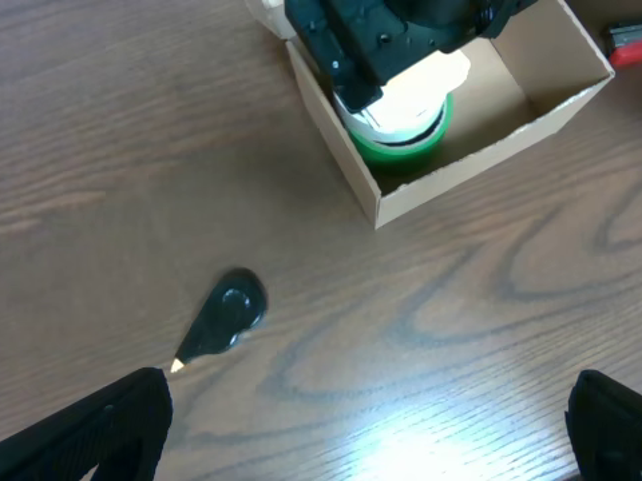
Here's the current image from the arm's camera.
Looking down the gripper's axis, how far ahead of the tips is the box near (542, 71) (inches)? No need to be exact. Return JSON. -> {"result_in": 13}
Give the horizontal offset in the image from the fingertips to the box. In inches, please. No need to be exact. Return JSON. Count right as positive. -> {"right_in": 6}
